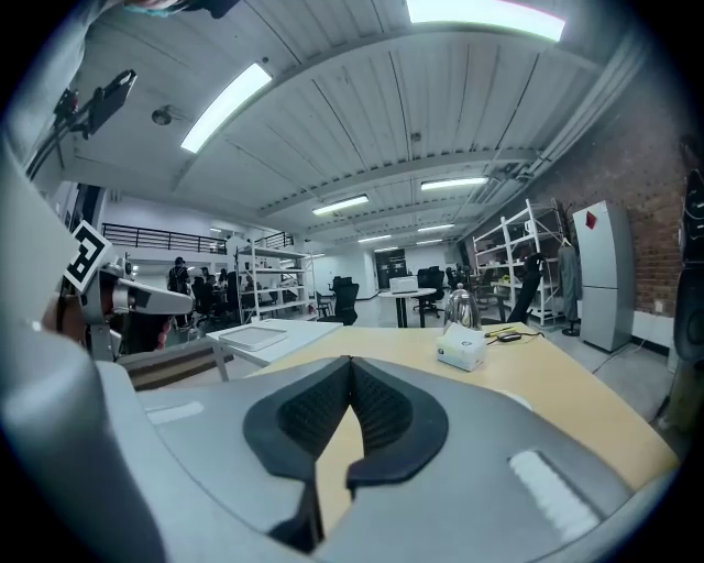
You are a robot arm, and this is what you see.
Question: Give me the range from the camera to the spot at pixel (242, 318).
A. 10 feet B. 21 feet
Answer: A

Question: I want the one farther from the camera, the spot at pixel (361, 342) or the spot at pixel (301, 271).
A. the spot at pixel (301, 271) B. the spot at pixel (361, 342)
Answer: A

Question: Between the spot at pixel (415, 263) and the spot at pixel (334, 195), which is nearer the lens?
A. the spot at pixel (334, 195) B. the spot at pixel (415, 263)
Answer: A

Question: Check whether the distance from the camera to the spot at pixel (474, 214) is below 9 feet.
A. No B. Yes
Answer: A

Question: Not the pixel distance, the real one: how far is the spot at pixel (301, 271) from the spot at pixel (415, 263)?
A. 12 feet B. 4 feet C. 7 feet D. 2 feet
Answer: A

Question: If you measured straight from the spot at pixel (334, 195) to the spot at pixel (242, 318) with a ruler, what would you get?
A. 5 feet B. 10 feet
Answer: B

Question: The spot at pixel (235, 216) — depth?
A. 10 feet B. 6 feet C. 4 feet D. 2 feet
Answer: A

